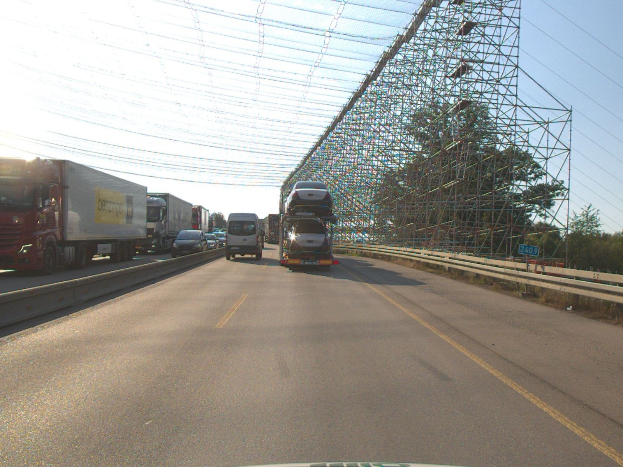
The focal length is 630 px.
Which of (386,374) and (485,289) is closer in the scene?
(386,374)

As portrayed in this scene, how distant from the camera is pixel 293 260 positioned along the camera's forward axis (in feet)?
87.4

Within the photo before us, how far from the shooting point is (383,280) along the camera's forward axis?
22.5 meters

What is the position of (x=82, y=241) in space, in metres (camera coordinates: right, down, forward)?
(-9.13, 0.31, 25.28)

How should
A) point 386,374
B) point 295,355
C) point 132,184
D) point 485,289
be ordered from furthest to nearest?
point 132,184
point 485,289
point 295,355
point 386,374

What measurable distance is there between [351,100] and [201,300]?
59.2 meters

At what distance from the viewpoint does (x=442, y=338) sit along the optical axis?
32.4 ft

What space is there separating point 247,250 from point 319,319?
78.6 ft

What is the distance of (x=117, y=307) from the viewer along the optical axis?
13419mm

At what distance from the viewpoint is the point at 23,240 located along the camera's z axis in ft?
68.0

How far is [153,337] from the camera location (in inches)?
374

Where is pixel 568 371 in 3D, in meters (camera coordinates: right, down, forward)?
(3.07, 1.57, 7.45)

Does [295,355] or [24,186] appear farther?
[24,186]

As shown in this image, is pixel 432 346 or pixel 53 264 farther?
pixel 53 264

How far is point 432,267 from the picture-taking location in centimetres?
3031

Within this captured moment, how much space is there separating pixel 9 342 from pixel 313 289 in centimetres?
1053

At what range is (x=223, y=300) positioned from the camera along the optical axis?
15.2m

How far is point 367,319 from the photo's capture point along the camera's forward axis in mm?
12079

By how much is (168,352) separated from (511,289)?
13647 mm

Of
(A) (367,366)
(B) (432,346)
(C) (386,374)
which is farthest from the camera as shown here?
(B) (432,346)

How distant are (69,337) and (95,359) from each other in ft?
6.43

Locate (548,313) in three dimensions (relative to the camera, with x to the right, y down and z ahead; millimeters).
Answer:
(5123, 1638, 13468)

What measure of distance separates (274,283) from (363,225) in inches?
1588
